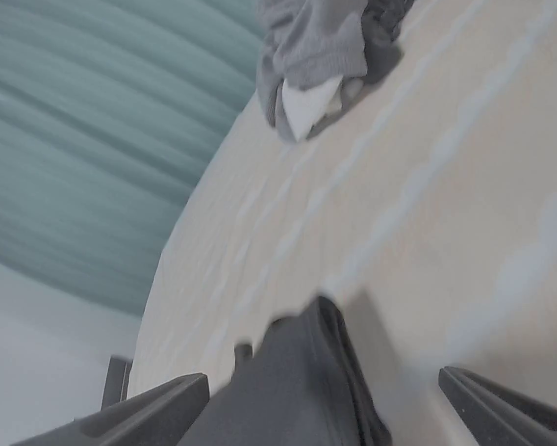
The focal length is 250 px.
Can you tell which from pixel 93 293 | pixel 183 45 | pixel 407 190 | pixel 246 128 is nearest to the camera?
pixel 407 190

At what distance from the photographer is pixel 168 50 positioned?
1.21m

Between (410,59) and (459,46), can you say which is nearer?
(459,46)

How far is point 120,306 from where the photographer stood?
2.27m

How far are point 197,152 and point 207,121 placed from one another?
8.17 inches

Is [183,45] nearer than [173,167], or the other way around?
[183,45]

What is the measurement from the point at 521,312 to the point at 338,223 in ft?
0.42

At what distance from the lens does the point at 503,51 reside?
0.11 meters

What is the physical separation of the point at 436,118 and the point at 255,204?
250 millimetres

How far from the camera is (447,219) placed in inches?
4.16

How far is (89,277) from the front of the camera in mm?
2010

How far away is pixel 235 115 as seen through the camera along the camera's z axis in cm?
145.8

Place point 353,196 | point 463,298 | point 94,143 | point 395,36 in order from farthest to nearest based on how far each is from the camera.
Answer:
point 94,143 > point 395,36 > point 353,196 > point 463,298

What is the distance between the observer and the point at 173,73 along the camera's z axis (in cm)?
128.2

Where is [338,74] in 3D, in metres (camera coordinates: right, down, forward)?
(0.047, -0.128, 0.199)

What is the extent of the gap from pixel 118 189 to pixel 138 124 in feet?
1.57

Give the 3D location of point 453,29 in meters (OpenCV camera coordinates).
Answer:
(0.139, -0.170, 0.156)

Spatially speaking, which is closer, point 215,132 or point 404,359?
point 404,359

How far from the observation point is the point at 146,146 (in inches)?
59.00

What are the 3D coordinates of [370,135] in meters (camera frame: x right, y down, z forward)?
(0.071, -0.071, 0.191)

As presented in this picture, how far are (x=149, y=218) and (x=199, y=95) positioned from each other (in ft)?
3.03

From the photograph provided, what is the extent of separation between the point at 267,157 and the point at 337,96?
7.19 inches

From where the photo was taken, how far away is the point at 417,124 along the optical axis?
0.15m
